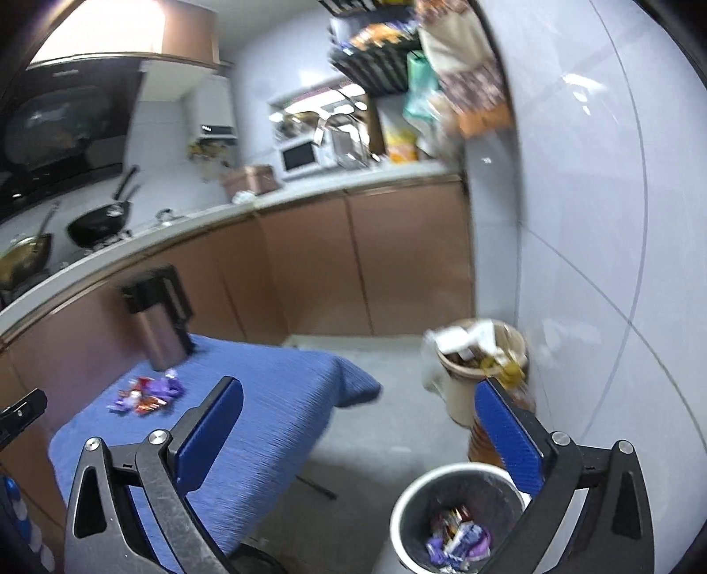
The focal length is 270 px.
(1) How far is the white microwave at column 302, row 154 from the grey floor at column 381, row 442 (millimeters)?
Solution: roughly 1576 millimeters
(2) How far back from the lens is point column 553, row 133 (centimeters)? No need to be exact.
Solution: roughly 31 centimeters
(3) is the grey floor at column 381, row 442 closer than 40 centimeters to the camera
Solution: no
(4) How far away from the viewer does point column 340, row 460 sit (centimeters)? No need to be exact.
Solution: roughly 77 centimeters
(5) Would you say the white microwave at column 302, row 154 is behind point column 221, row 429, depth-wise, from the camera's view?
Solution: yes
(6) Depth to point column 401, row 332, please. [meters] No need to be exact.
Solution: roughly 1.20 meters
